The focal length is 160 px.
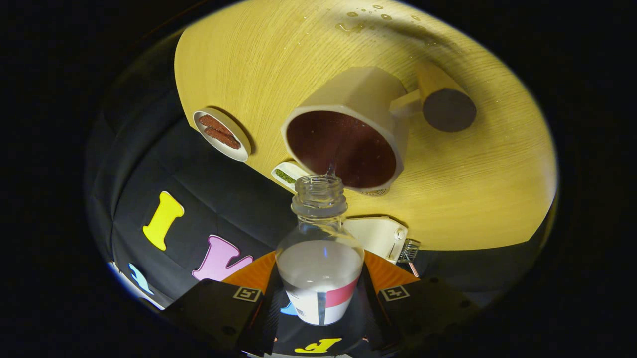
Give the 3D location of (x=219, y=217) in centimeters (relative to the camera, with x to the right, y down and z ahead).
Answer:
(-40.5, 14.2, 54.0)

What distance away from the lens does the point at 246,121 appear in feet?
0.96

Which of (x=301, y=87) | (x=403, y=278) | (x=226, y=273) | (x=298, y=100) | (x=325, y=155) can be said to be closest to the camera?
(x=403, y=278)

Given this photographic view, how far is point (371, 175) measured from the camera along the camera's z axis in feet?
0.41

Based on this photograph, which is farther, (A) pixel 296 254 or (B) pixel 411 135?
(B) pixel 411 135

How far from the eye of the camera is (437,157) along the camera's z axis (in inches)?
7.48

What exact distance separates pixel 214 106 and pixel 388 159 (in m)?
0.39

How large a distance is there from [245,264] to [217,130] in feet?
1.84

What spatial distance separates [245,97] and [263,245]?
58.0 cm

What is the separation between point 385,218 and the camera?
15.29 inches

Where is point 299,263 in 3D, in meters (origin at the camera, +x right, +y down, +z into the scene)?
(-0.014, 0.055, 0.089)

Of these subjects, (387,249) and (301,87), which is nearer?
(301,87)

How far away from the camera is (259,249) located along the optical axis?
0.56 metres

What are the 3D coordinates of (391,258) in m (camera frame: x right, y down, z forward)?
(0.174, 0.211, 0.345)

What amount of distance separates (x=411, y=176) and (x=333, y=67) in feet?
0.76

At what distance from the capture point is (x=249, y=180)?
0.62m

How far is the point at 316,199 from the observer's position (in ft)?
0.31

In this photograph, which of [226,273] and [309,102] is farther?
[226,273]

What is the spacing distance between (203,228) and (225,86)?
586mm

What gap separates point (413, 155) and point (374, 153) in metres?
0.12

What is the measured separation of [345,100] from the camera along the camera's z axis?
7.1 cm

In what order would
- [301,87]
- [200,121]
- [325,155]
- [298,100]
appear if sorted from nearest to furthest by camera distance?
[325,155], [301,87], [298,100], [200,121]

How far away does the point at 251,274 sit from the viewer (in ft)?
0.29
